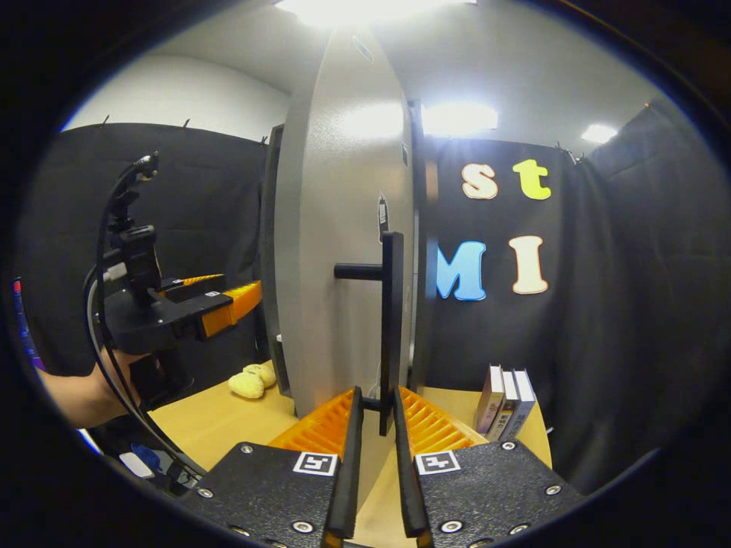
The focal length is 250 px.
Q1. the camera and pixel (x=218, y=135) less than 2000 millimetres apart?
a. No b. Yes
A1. b.

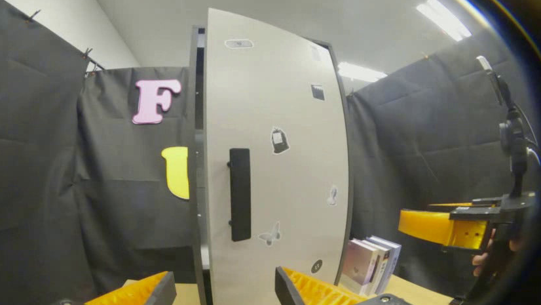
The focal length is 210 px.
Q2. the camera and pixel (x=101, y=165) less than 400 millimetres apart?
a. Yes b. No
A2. b.

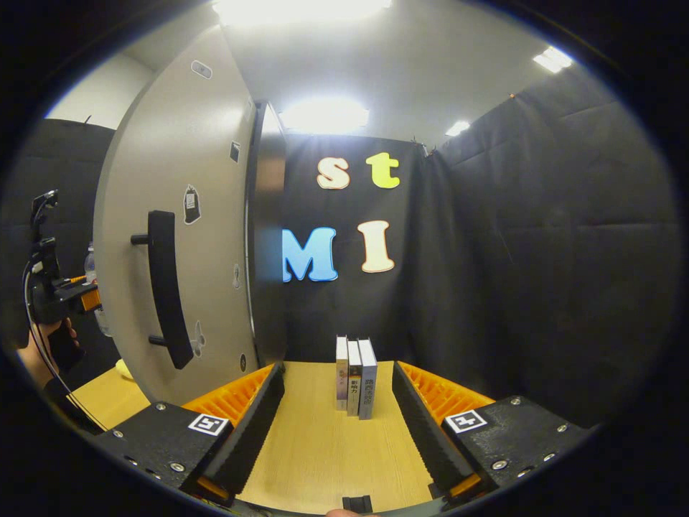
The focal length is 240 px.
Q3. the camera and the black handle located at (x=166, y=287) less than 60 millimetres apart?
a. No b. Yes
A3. a.

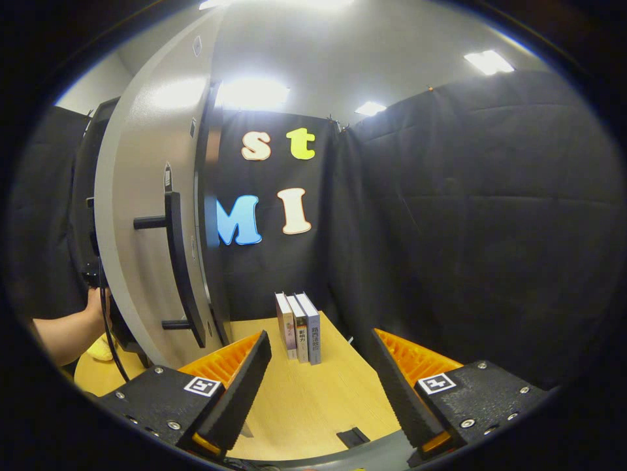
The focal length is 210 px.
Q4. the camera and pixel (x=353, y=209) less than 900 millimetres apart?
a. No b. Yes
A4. a.

